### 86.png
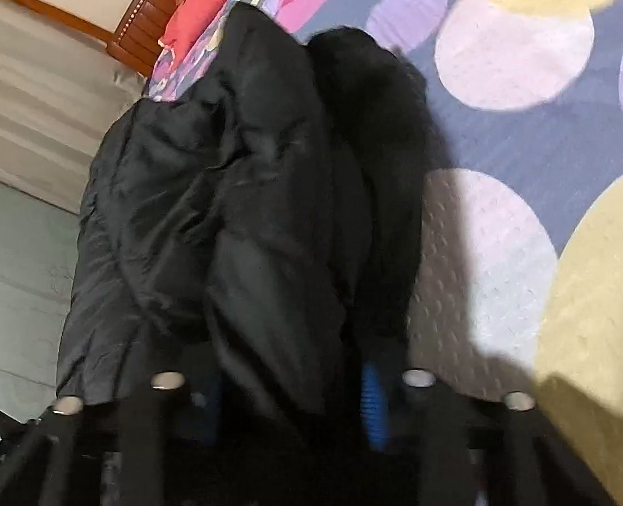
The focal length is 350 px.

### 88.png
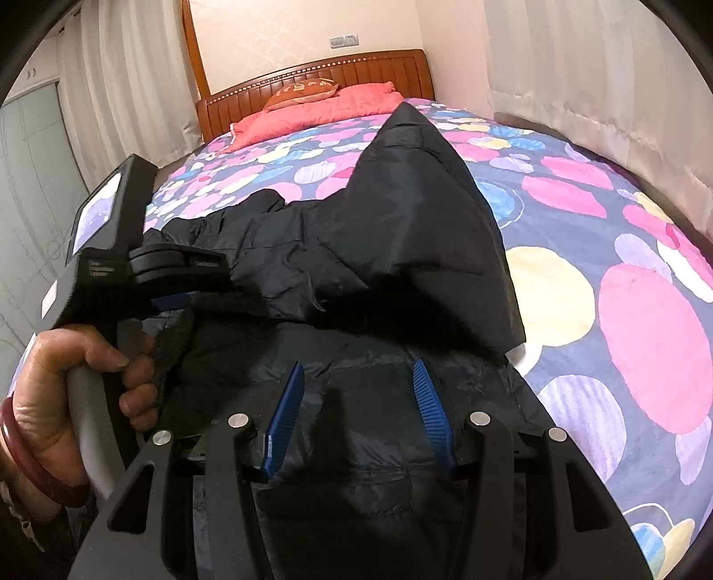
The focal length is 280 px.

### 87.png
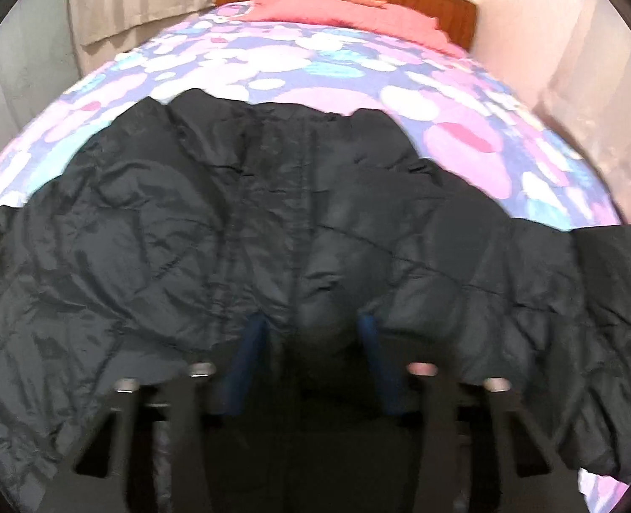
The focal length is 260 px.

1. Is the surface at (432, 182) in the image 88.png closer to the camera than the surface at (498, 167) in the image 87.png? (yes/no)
yes
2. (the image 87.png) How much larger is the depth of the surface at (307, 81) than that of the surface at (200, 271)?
around 17.6 cm
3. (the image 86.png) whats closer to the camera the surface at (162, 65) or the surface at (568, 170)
the surface at (568, 170)
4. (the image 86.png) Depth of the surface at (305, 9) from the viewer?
around 30.3 cm
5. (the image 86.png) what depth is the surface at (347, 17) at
around 22.8 cm
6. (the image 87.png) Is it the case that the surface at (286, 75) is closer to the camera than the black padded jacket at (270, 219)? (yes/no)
no
